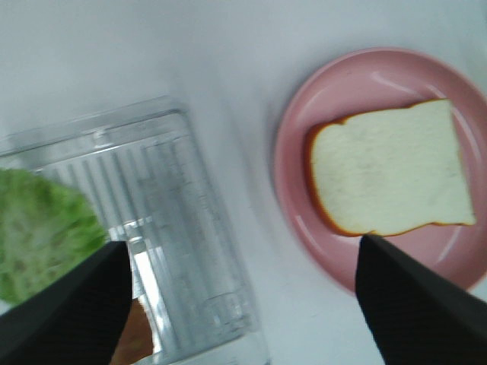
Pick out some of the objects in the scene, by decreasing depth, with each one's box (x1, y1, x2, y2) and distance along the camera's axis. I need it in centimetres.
pink plate: [275, 48, 487, 291]; 32.4 cm
white bread slice: [305, 100, 476, 236]; 30.0 cm
clear plastic tray: [0, 98, 267, 365]; 29.5 cm
brown food piece: [110, 300, 153, 365]; 27.9 cm
green lettuce leaf: [0, 169, 107, 305]; 26.7 cm

